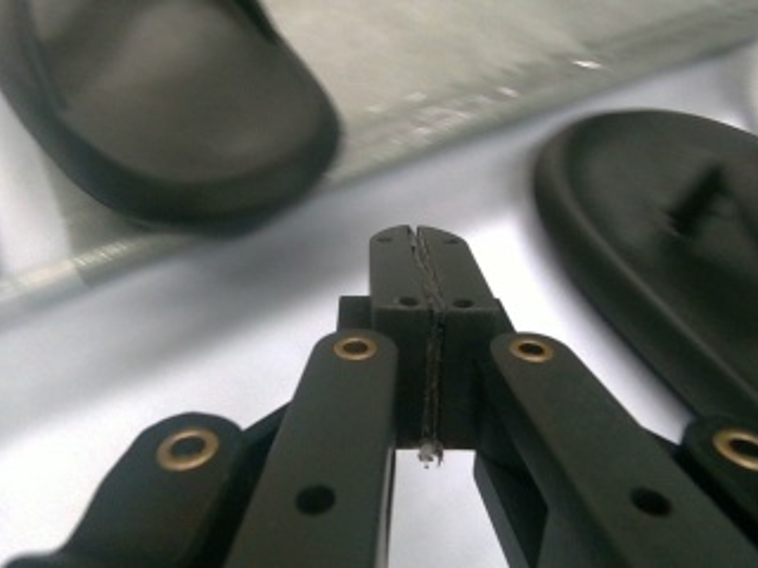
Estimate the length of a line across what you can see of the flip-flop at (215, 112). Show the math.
Physical size ≈ 10.4 cm
Edges: (17, 112), (335, 112)
Apparent size = 335 - 17 = 318 px
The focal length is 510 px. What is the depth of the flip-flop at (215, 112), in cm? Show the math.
Depth = focal length · physical size / apparent size = 510 · 10.4 / 318 = 16.7 cm
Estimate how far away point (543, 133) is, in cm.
22.4
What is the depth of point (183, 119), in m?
0.162
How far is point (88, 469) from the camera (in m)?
0.133
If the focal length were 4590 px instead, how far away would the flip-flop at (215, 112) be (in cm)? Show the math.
Depth = focal length · physical size / apparent size = 4590 · 10.4 / 318 = 150.1 cm
